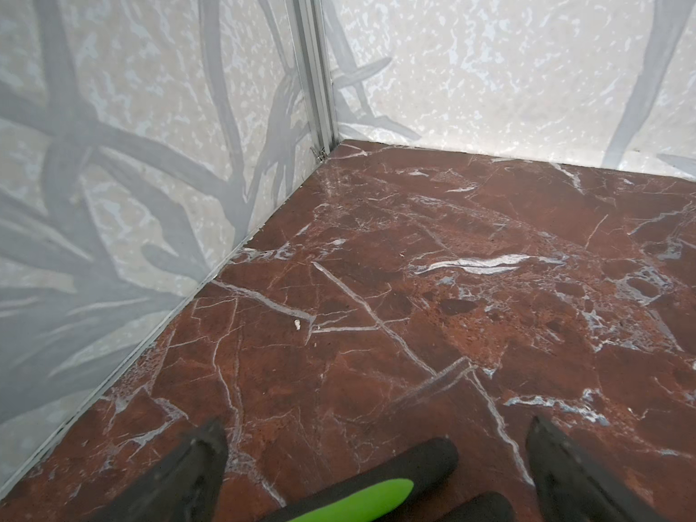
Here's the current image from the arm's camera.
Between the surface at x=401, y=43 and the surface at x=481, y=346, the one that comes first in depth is the surface at x=481, y=346.
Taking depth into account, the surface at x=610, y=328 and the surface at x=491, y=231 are 11.8 centimeters apart.
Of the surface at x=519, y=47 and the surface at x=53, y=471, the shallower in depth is the surface at x=53, y=471.
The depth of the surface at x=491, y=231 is 27.7 centimeters.
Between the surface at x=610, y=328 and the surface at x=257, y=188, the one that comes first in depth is the surface at x=610, y=328.
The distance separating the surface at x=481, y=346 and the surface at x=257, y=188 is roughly 32.4 centimeters.
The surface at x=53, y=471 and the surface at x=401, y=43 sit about 47.5 centimeters from each other.
